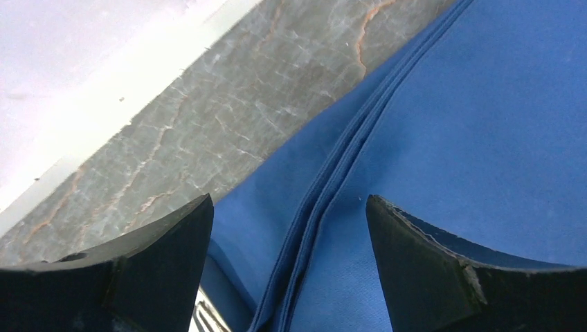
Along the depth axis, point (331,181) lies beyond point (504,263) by 11.4 centimetres.
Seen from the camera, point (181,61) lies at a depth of 22.4 centimetres.
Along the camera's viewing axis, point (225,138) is 21.4 centimetres out.
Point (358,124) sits 18.2 centimetres from the camera.
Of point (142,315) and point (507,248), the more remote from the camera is point (507,248).
